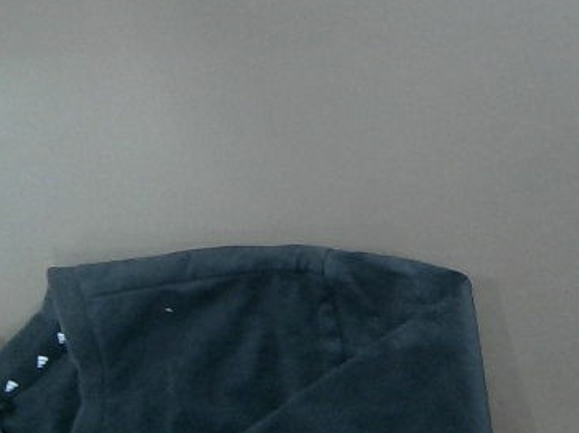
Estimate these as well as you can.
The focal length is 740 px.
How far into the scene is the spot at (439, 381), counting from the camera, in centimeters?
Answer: Around 30.9 centimeters.
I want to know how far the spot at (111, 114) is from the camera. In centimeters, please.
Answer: 37.2 centimeters, roughly.
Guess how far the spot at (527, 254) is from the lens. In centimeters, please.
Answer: The camera is 29.4 centimeters from the spot at (527, 254).
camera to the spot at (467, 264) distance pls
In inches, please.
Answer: About 12.0 inches from the camera.
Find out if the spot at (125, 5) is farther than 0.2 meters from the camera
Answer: yes
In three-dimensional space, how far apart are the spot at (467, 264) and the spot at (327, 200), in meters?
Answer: I'd say 0.068 meters.
